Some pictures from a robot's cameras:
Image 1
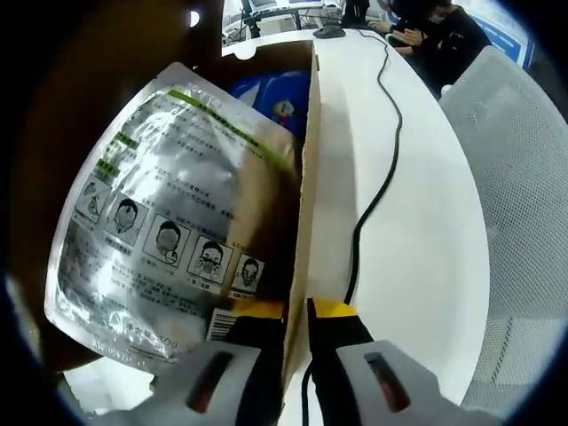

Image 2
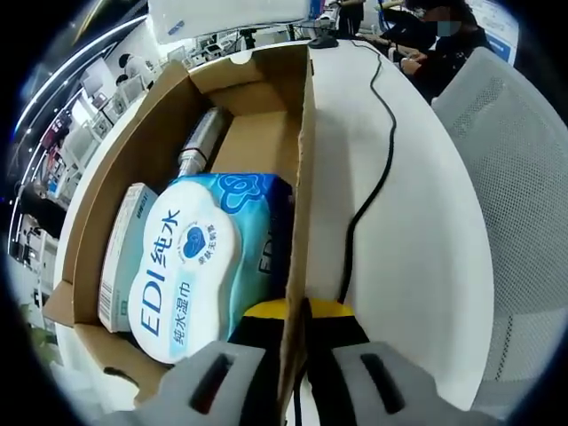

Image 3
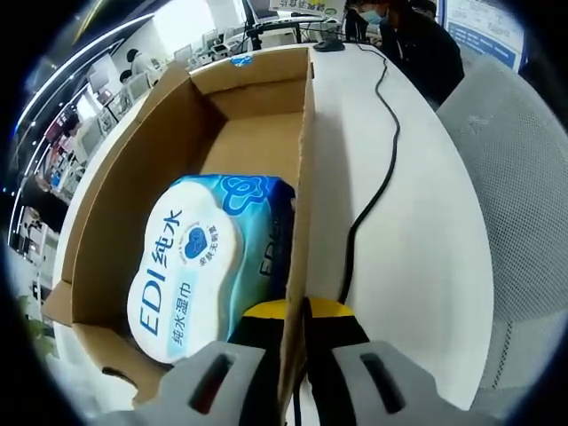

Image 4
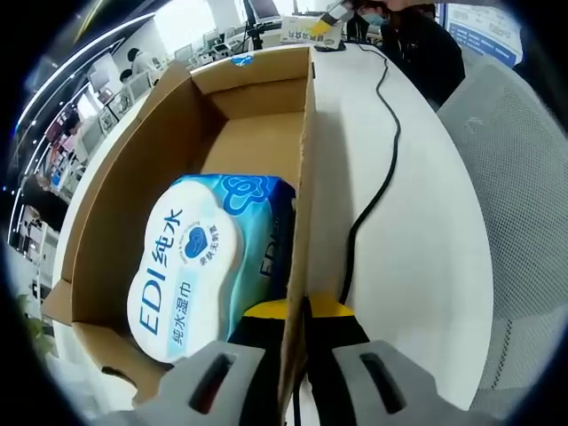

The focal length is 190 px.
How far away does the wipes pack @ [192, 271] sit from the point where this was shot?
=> 0.076m.
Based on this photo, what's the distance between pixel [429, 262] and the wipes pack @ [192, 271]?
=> 0.159m.
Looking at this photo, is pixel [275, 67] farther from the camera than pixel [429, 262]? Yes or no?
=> Yes.
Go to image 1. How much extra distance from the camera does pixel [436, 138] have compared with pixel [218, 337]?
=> 0.088m.
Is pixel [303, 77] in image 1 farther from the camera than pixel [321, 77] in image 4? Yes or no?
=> No.
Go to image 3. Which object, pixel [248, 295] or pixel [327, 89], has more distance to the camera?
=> Pixel [327, 89].
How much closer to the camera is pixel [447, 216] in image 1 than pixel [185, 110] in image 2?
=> 0.035m.
